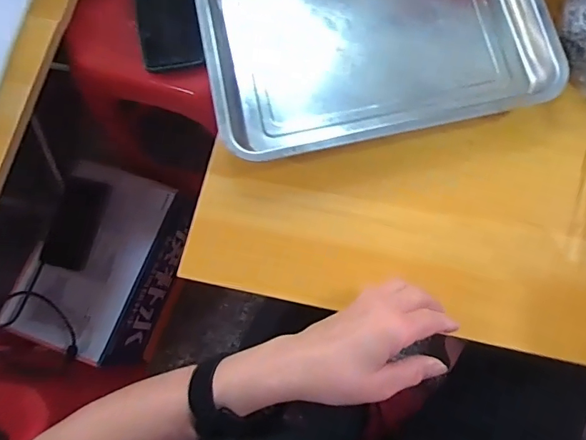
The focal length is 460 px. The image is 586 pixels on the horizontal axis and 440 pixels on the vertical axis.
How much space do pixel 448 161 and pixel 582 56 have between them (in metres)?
0.171

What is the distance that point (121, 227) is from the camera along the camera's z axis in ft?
2.814

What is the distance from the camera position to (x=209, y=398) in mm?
341

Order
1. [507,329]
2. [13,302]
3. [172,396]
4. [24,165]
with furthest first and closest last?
[24,165]
[13,302]
[507,329]
[172,396]

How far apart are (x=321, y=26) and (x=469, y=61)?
6.56 inches

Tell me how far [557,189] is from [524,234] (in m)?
0.059

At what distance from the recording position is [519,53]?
1.559 ft

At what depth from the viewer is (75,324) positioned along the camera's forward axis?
0.794 m

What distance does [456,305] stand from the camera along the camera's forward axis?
0.434m

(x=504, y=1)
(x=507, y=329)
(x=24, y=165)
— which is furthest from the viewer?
(x=24, y=165)

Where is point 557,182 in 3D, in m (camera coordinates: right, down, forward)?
(0.264, -0.037, 0.441)

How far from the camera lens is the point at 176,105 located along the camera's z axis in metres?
0.800

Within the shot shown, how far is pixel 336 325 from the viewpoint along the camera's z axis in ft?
1.125

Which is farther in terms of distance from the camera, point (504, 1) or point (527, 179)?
point (504, 1)

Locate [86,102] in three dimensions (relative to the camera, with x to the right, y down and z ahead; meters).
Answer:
(-0.331, -0.188, 0.789)

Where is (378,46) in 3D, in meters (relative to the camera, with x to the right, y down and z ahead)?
(0.095, -0.190, 0.510)

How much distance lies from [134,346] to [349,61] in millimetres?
647

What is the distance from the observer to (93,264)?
0.838m

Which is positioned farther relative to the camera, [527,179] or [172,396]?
[527,179]

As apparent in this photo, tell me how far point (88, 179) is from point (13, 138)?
0.300 m

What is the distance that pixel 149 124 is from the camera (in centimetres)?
88.8

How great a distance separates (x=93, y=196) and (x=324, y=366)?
2.201 ft
